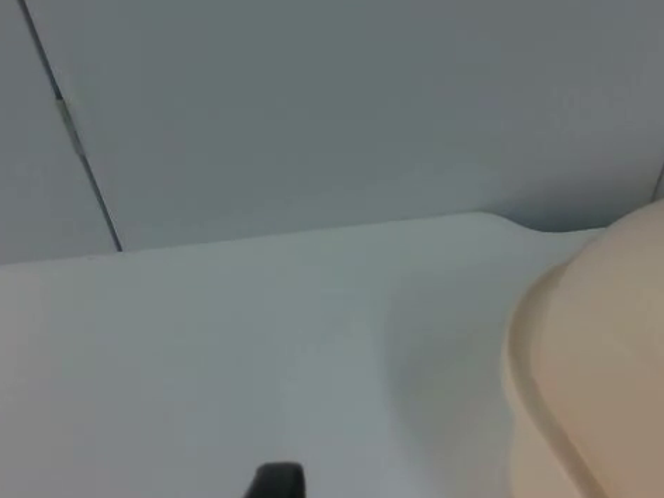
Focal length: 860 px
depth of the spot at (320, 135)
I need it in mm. About 561 mm from the camera.
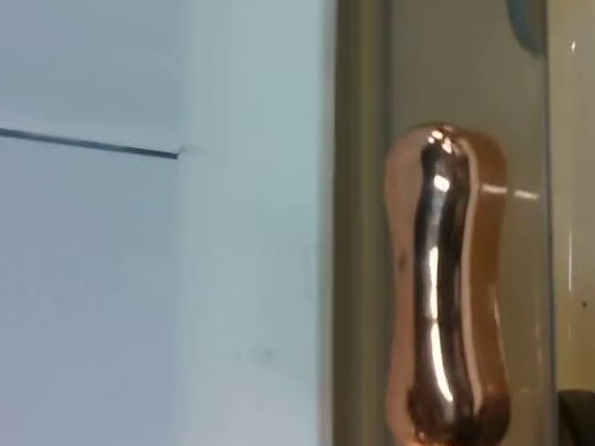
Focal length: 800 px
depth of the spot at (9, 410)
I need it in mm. About 368 mm from the camera.
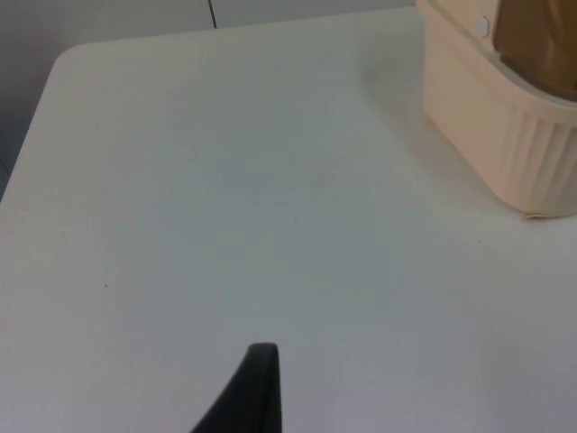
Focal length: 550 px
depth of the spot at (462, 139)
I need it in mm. About 527 mm from the camera.
